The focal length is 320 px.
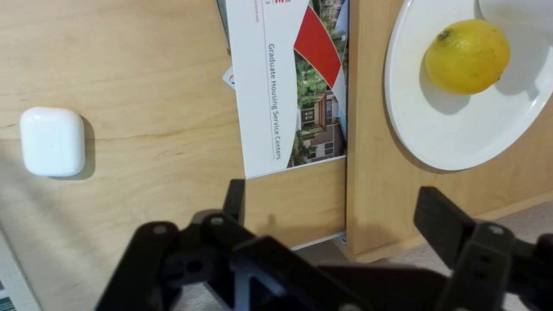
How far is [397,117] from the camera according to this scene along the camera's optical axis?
350mm

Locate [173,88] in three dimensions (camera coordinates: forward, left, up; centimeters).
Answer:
(30.0, 9.8, 6.5)

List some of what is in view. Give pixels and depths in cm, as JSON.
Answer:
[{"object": "plate", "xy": [449, 138], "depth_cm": 38.6}, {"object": "leaflet", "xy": [263, 95], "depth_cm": 33.1}, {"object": "case", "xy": [52, 142], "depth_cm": 26.7}, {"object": "lemon", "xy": [467, 56], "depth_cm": 29.1}]

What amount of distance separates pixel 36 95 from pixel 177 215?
168 millimetres

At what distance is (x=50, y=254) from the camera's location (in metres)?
0.311

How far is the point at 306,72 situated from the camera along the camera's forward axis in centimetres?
33.9

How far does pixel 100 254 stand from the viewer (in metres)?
0.329

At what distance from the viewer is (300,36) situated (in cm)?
32.0

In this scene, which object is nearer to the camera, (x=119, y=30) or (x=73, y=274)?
(x=119, y=30)

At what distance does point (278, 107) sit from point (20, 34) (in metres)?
0.228

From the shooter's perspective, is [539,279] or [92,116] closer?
[539,279]

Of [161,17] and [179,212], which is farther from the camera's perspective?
[179,212]

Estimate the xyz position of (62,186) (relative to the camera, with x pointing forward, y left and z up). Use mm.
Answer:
(294, 198, -27)

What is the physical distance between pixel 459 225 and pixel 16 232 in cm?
35.7

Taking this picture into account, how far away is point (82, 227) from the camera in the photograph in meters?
0.313

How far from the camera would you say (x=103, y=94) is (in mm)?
281

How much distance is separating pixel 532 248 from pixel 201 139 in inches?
10.89

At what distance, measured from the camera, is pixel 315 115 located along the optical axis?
0.363 meters
